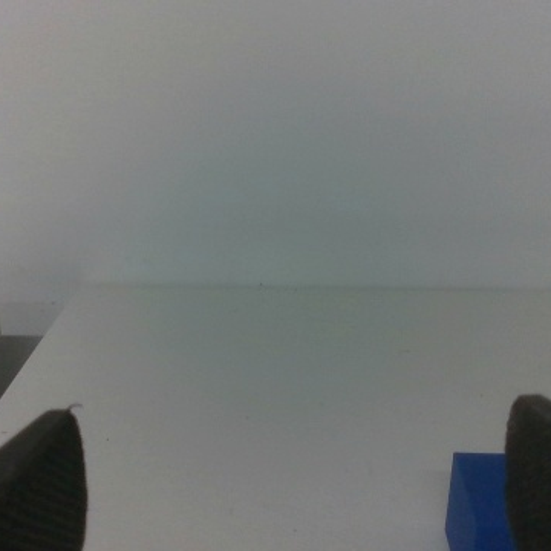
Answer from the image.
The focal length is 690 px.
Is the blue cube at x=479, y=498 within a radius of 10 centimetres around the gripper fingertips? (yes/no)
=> No
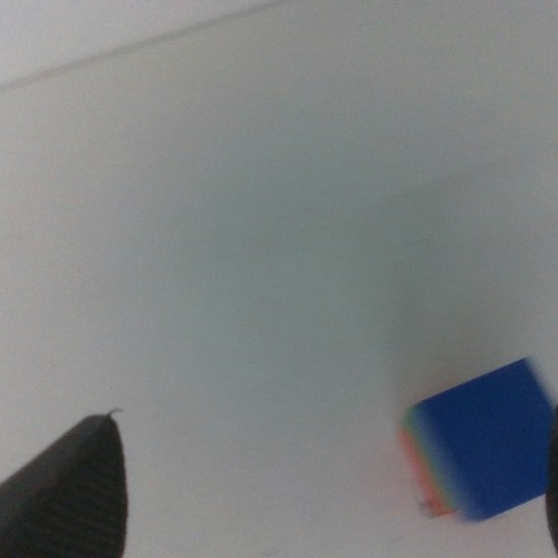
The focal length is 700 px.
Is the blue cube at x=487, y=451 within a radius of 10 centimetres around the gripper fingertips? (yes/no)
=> No
